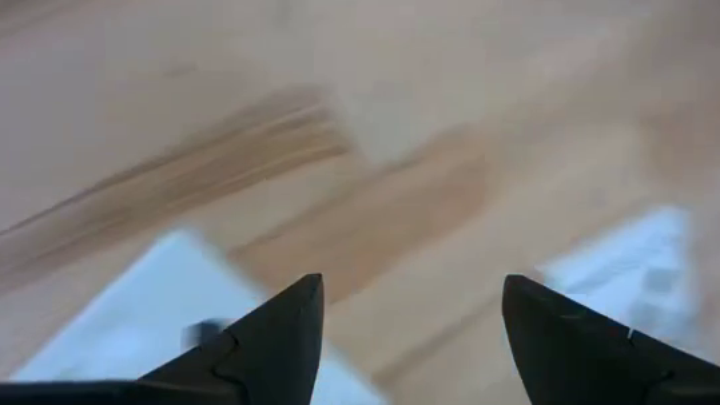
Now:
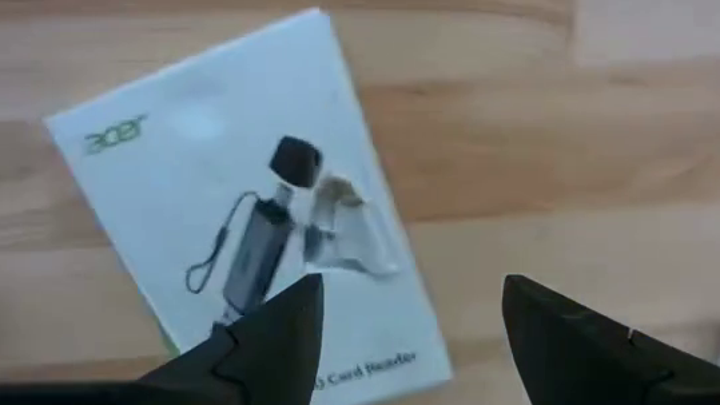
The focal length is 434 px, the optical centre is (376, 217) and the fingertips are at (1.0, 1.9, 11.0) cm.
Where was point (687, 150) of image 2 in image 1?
[461, 191]
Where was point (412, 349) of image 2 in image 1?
out of view
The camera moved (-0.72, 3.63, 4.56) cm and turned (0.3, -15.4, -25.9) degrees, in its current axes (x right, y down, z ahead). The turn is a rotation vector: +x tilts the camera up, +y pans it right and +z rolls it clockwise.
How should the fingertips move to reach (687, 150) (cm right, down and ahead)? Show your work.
Match in image 1: (461, 191)
Lens distortion: small
Without the rotation = (461, 191) rotated by (-0.3, 15.4, 25.9) degrees = (591, 262)
Parallax in y = 262 − 150 = 112 px
Pixels from centre = 262 − 217 = 45 px
Depth = (focal length × move down − pixels from centre × move ahead) / parallax = (434 × 3.63 − 45 × 4.56) / 112 = (1575.42 − 205.2) / 112 = 1370.22 / 112 = 12.2 cm
Right of the camera = (x − centre x) × depth / focal length = (687 − 376) × 12.2 / 434 = 8.7 cm
Down from the camera = (y − centre y) × depth / focal length = (150 − 217) × 12.2 / 434 = -1.9 cm
Offset = (right, down, depth) − fingertips = (8.7, -1.9, 12.2) − (1.0, 1.9, 11.0) = (7.7, -3.8, 1.2) cm
If I closed now, would that point be between the fingertips? no
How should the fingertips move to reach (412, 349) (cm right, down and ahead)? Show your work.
Match in image 1: out of view, so can't triangulate
Depth by eye ≈ 15.2 cm
Right of the camera = (x − centre x) × depth / focal length = (412 − 376) × 15.2 / 434 = 1.3 cm
Down from the camera = (y − centre y) × depth / focal length = (349 − 217) × 15.2 / 434 = 4.6 cm
Offset = (right, down, depth) − fingertips = (1.3, 4.6, 15.2) − (1.0, 1.9, 11.0) = (0.3, 2.7, 4.2) cm
If I closed now, would that point be between the fingertips? no
